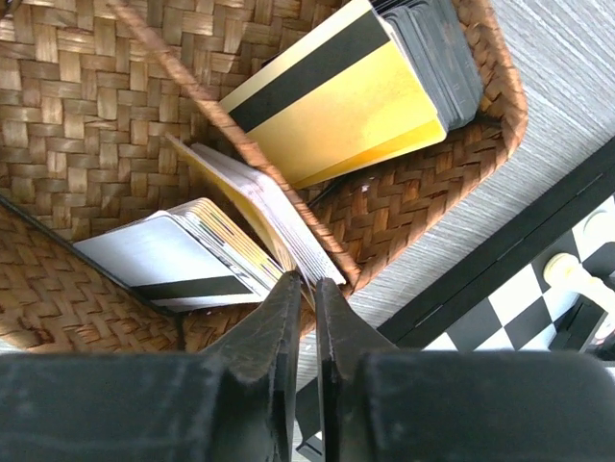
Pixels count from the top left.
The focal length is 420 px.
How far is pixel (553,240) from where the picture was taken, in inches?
10.7 in.
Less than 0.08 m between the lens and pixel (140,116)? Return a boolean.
False
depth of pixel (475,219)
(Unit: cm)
28.6 cm.
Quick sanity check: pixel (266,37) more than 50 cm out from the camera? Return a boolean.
False
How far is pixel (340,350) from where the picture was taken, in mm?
77 mm.
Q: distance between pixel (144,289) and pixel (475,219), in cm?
21.6 cm.
